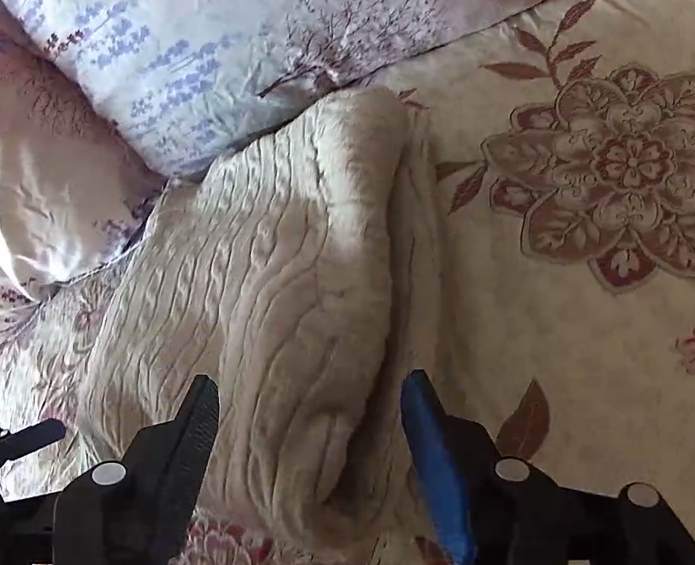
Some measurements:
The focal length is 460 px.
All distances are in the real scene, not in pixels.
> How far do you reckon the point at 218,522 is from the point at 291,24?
The 3D distance between the point at 218,522 and the point at 291,24 comes to 28.2 cm.
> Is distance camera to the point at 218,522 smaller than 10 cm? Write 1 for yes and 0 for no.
0
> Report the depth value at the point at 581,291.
The point at 581,291 has a depth from the camera of 17.0 cm.
